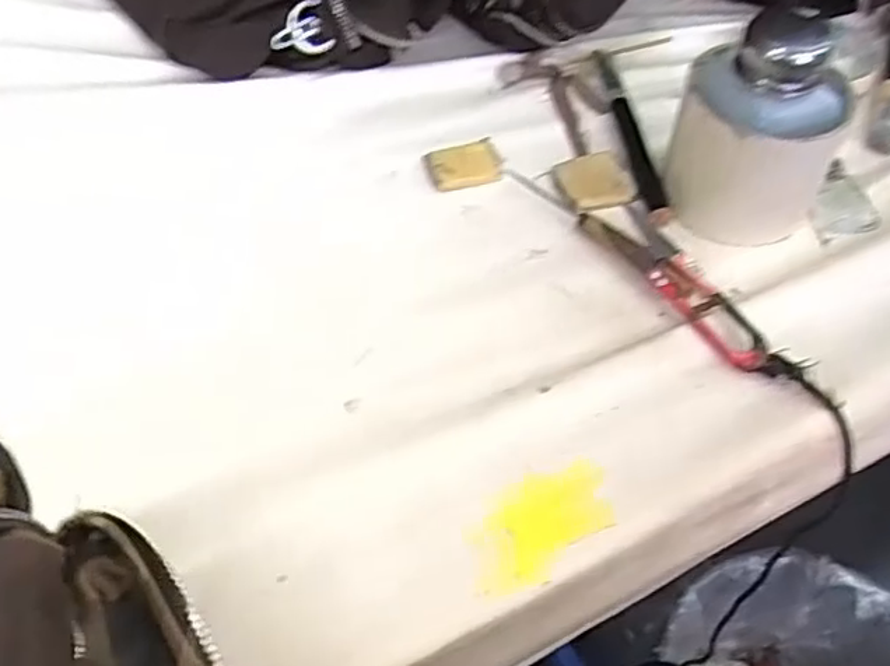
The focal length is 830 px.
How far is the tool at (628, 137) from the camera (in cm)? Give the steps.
Edge pixels: (598, 50), (663, 223)
Actual size parallel to the image plane ≈ 10.3 cm
Size in pixels = √((663 - 598)² + (223 - 50)²) = 185 px
Distance = focal length × actual size / size in pixels = 830 × 10.3 / 185 = 46.2 cm
